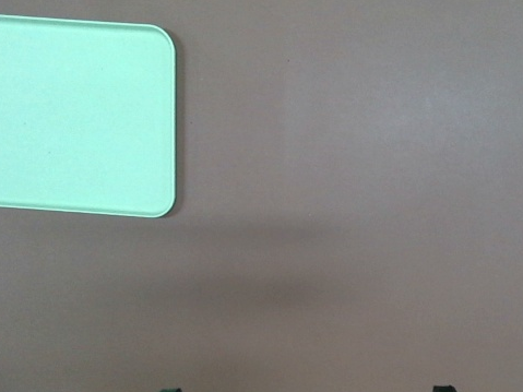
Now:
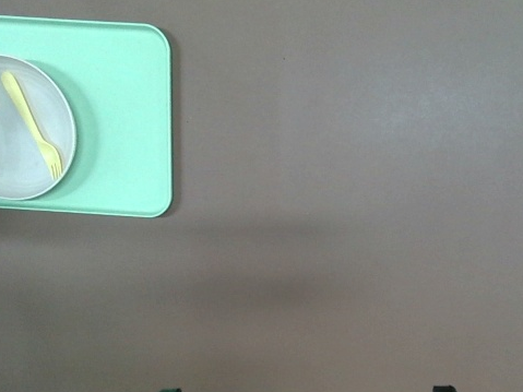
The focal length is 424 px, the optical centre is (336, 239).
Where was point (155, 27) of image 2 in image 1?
[160, 28]
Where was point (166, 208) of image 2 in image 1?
[169, 208]
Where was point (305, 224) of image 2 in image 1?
[307, 225]
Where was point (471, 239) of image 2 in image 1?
[472, 241]
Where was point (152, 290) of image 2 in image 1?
[154, 291]
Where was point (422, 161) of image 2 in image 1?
[424, 163]
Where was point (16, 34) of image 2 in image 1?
[21, 33]
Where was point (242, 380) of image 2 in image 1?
[244, 381]
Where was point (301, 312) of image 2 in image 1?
[303, 313]
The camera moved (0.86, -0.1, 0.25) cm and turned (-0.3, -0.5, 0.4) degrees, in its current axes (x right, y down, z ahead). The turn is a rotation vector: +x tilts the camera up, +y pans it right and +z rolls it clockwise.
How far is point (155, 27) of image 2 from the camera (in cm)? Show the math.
In image 1: (160, 28)
Lens distortion: small
Without the rotation = (160, 28) rotated by (0.3, 0.5, -0.4) degrees = (162, 27)
Parallax in x = 162 - 155 = 7 px, too small to triangulate
Depth ≈ 57.1 cm
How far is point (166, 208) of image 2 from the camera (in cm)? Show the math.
In image 1: (169, 208)
Lens distortion: small
Without the rotation = (169, 208) rotated by (0.3, 0.5, -0.4) degrees = (173, 207)
Parallax in x = 173 - 166 = 7 px, too small to triangulate
Depth ≈ 61.7 cm
